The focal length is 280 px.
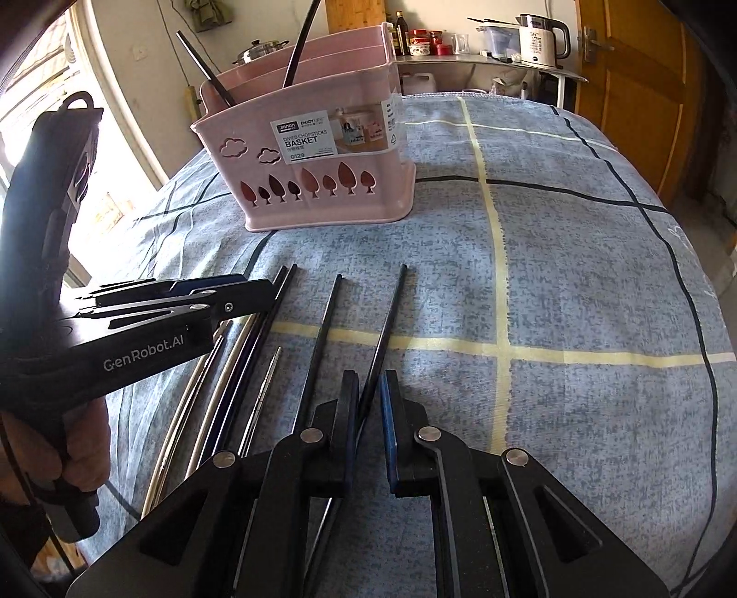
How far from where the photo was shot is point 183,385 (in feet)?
0.488

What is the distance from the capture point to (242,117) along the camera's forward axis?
0.461ft

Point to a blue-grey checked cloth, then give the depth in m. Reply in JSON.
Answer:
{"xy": [575, 275], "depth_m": 0.135}

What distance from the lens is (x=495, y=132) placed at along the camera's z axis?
0.874ft

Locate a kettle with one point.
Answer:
[544,39]

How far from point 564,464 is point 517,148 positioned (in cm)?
28.5

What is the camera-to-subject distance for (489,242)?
163 millimetres

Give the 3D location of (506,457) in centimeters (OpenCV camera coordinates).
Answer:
(4.0, 4.2, 6.5)

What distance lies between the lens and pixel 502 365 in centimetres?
12.0

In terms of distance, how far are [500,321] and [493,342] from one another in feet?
0.043

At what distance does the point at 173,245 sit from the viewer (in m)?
0.248

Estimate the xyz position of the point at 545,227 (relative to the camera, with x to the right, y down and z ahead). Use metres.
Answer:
(0.123, -0.056, 0.162)

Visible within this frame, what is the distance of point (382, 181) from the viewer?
178mm

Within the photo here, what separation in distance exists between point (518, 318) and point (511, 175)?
150mm

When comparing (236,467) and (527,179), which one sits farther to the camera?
(527,179)

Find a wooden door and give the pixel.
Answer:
(640,92)

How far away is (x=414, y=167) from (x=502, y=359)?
187 millimetres

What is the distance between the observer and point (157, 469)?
116 mm

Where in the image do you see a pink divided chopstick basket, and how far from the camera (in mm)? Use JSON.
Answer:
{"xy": [318, 183], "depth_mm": 186}

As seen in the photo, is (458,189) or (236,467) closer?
(236,467)

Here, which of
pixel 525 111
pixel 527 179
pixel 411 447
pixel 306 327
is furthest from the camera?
pixel 525 111
